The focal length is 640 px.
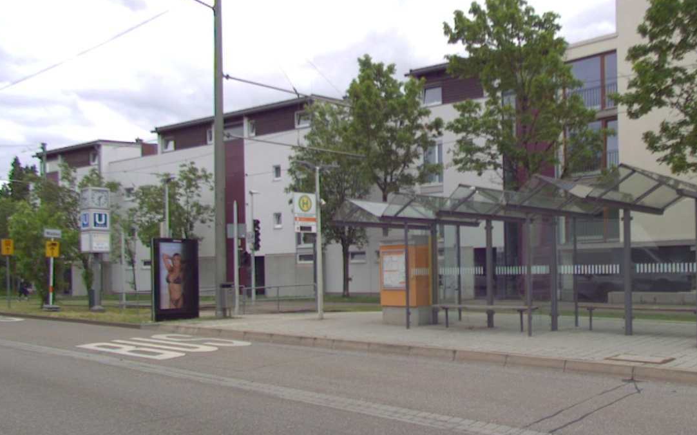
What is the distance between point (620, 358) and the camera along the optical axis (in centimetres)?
866

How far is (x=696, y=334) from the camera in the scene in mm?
10667

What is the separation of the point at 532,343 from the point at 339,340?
377 centimetres

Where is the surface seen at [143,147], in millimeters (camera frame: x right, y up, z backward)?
(-14393, 4787, -48099)

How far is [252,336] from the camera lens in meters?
14.3

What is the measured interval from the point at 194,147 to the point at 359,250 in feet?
53.1

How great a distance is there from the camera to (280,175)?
1496 inches

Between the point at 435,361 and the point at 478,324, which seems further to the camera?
the point at 478,324

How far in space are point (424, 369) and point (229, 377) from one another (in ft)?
9.88

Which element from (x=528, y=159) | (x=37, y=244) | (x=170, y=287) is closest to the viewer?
(x=170, y=287)

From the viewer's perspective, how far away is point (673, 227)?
23.7 meters

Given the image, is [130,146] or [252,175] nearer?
[252,175]

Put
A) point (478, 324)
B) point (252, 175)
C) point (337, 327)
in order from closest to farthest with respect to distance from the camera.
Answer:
point (478, 324) → point (337, 327) → point (252, 175)

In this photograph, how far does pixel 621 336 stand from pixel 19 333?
1688cm

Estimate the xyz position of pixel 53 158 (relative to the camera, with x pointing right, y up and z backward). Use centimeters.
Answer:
(-2260, 427, -5296)

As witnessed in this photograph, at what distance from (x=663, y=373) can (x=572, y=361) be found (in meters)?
1.30

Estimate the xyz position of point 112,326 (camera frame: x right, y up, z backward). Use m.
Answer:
(-6.79, -3.11, -19.35)

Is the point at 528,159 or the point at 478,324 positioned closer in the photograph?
the point at 478,324

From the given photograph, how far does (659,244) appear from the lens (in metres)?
22.8

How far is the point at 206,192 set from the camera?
41.8m

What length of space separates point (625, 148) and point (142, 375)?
2144cm

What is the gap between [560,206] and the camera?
11958 millimetres

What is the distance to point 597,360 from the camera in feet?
27.9
